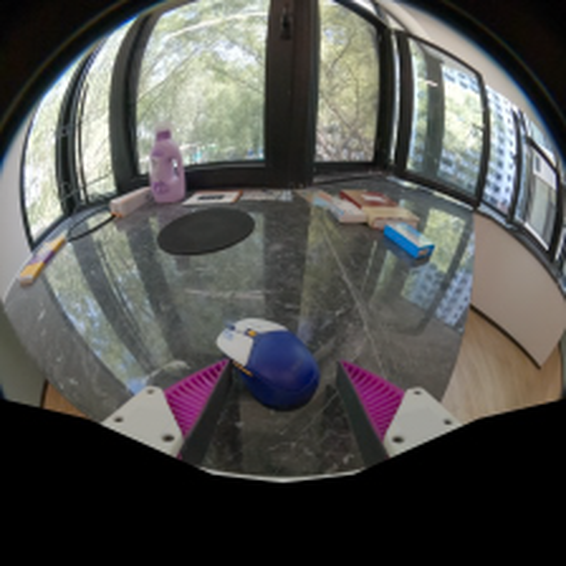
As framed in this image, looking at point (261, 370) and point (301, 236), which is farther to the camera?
point (301, 236)

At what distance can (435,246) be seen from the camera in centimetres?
43.6

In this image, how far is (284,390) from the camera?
16.8 centimetres

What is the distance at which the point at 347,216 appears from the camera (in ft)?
1.57

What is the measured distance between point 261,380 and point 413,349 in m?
0.18

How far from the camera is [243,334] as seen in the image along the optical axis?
0.21m

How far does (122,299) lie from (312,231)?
1.230 ft

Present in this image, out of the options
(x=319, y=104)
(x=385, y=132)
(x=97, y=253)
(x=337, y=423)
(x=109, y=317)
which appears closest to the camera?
(x=337, y=423)

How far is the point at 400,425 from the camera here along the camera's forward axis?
6.9 centimetres

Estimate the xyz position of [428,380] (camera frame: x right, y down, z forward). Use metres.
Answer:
(0.163, 0.110, 0.190)

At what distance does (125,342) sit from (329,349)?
24.9 cm

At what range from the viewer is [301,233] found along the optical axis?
1.423 feet

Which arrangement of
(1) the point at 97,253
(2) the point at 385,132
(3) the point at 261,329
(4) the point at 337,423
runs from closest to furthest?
(4) the point at 337,423 < (3) the point at 261,329 < (1) the point at 97,253 < (2) the point at 385,132

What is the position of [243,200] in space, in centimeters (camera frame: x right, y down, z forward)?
(-11.0, -22.7, 58.2)

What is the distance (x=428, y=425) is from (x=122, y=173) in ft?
3.28

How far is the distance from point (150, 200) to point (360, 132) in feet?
3.16

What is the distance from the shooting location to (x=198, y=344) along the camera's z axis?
22.6 cm

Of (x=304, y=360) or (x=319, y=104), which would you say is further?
(x=319, y=104)

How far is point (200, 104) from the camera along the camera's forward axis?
507 millimetres

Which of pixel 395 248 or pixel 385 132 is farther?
pixel 385 132

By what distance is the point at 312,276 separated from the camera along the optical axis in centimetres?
32.8

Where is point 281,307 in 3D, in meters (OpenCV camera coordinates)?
(-0.002, 0.031, 0.277)

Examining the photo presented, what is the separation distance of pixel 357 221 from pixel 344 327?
0.32 metres
